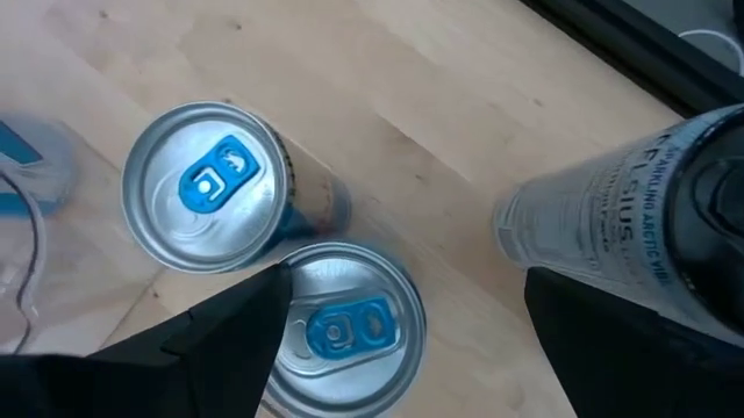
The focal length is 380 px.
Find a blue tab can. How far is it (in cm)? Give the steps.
Position in the image: (228, 195)
Edges: (206, 103), (253, 262)
Size in pixels = √((253 − 206)² + (262 − 103)²) = 166 px
Physical size ≈ 5.0 cm
Distance = focal length × physical size / size in pixels = 380 × 5.0 / 166 = 11.4 cm
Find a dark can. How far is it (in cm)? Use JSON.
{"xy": [626, 221], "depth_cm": 9.3}
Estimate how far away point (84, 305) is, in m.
0.253
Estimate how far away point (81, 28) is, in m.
0.257
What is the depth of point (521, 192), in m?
0.191
